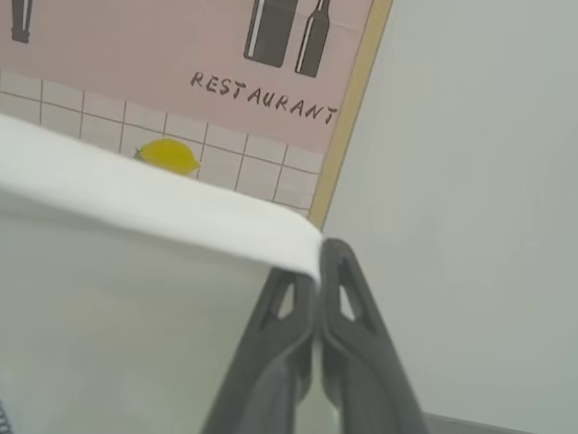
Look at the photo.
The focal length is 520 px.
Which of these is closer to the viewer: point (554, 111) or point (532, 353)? point (554, 111)
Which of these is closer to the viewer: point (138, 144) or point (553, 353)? point (138, 144)
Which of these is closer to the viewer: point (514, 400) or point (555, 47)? point (555, 47)
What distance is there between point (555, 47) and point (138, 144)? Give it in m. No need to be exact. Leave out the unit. 0.59
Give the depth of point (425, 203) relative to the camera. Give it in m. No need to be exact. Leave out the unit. 0.83
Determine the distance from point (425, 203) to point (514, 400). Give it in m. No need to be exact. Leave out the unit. 0.47
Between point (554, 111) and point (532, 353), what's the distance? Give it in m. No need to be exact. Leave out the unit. 0.46
